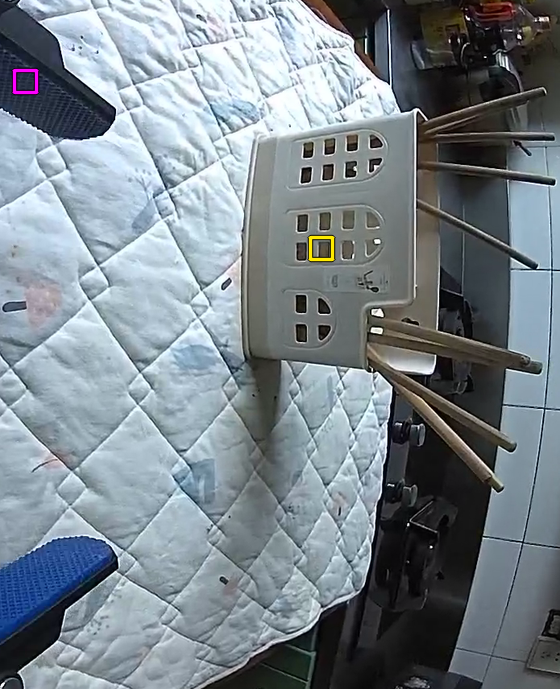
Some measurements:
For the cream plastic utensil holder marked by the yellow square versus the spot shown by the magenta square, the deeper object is the cream plastic utensil holder marked by the yellow square.
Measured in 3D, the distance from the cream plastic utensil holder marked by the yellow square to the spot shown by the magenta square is 30.3 cm.
